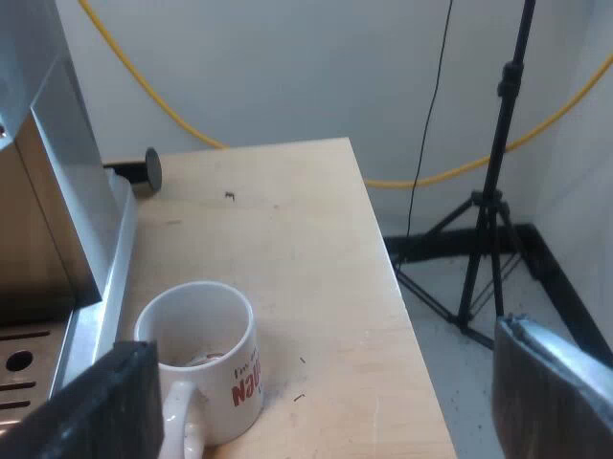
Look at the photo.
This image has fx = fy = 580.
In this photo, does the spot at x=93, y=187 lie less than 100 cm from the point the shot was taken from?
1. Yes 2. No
1
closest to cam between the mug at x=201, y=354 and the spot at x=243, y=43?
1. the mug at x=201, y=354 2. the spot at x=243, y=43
1
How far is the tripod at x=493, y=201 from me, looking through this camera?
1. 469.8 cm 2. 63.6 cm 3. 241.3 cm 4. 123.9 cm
4
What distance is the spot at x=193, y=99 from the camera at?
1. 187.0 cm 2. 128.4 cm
2
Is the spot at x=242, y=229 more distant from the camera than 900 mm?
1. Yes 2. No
2
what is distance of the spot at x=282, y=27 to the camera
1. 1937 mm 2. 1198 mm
2
